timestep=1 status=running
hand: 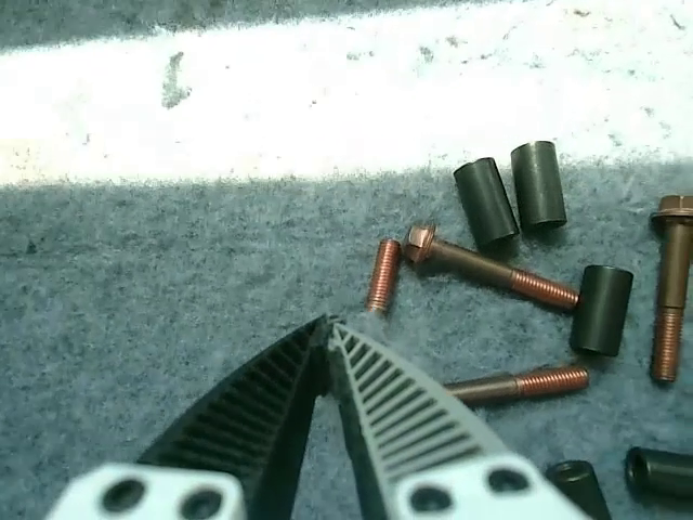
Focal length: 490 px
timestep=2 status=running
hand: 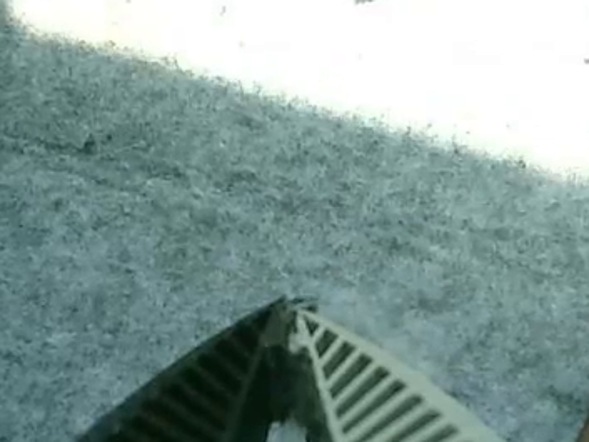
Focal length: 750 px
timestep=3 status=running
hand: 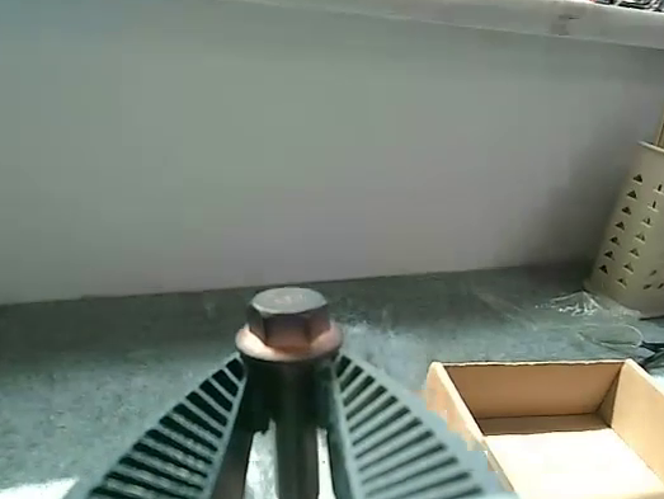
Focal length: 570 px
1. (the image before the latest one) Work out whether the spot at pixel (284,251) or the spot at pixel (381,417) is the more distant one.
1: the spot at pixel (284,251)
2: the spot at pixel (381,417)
1
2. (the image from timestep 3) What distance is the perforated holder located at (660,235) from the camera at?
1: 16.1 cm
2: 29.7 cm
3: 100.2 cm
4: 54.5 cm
4
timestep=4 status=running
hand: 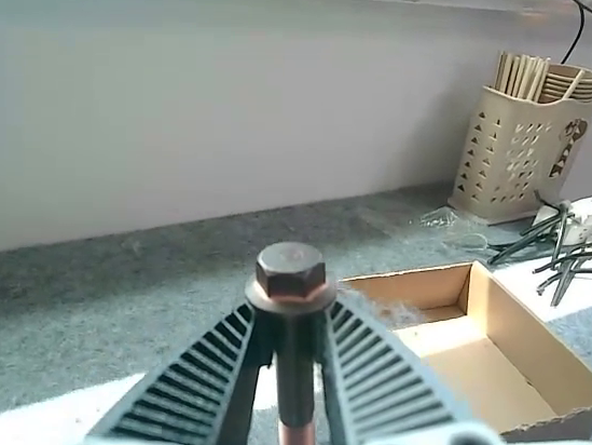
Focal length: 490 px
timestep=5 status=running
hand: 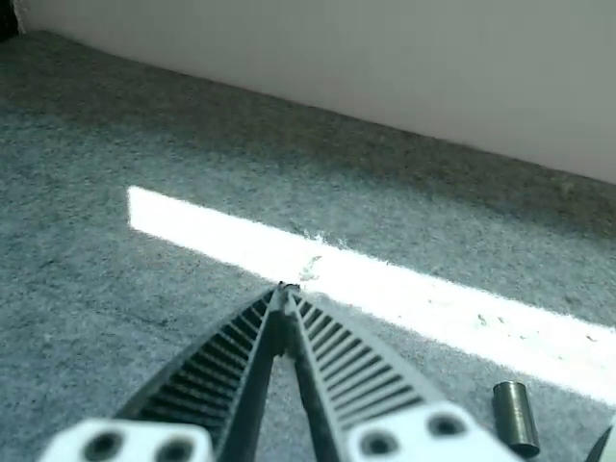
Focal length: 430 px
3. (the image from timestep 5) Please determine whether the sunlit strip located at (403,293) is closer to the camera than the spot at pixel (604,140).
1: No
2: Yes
2
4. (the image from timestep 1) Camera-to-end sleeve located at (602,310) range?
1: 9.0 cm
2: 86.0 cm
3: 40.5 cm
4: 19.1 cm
4
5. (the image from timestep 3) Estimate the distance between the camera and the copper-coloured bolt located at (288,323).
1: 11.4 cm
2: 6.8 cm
1
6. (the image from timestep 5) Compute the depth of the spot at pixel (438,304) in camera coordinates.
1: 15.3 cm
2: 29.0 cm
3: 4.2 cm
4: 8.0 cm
2
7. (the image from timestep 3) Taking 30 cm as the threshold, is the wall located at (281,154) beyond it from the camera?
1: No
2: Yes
2
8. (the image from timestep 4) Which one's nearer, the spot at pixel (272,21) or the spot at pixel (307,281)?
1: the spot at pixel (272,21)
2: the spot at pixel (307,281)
2
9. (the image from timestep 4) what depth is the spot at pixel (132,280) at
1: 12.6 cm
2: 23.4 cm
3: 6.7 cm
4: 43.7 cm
4
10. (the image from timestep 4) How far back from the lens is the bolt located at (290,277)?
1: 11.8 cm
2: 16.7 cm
1
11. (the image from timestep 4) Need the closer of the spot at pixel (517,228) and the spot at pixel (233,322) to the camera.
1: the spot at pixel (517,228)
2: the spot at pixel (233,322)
2
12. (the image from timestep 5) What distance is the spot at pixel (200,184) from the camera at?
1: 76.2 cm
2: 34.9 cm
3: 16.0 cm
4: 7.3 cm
2
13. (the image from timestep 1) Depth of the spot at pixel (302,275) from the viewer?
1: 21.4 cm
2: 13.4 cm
1
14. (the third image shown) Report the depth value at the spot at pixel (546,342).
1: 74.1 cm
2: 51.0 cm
2
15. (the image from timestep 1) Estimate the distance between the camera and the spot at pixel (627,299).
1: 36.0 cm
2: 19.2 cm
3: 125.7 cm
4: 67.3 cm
2
